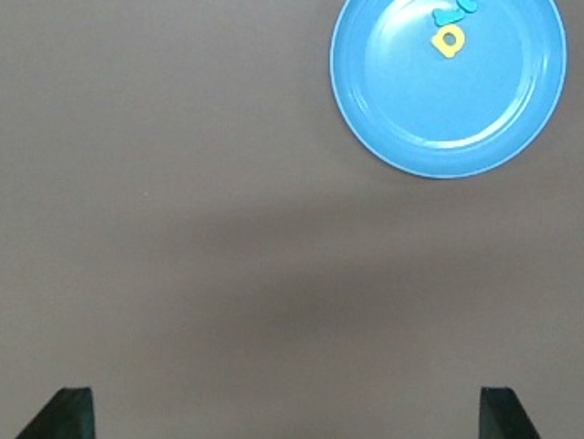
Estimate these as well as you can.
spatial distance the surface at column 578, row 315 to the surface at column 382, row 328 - 18.0 cm
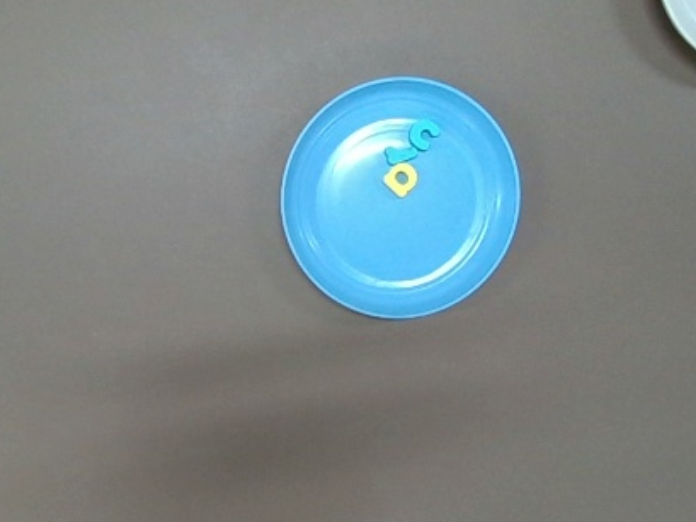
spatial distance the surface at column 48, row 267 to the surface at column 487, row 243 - 37.6 cm
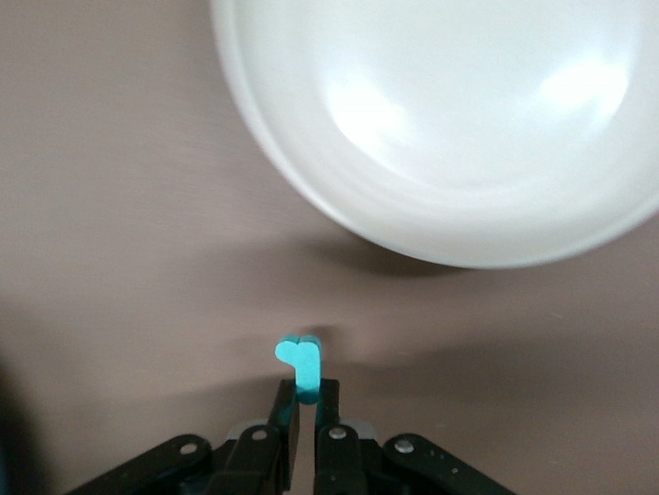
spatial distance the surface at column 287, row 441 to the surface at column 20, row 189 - 15.8 cm
